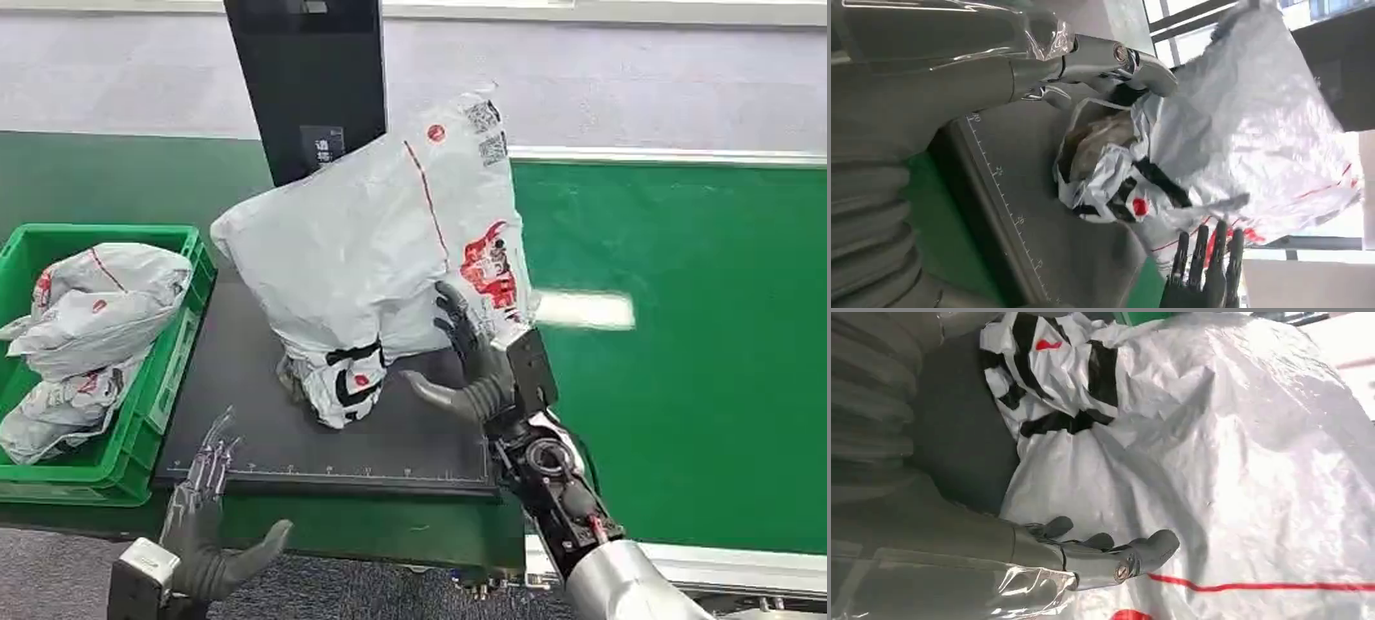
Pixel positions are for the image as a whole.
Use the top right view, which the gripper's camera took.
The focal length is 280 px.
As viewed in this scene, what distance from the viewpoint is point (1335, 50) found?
319mm

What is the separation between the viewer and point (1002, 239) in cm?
23.2

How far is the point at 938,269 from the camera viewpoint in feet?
0.70

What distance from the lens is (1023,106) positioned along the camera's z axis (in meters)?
0.28

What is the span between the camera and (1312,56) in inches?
13.02

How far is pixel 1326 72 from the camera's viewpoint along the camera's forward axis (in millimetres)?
331

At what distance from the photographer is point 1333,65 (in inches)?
12.81
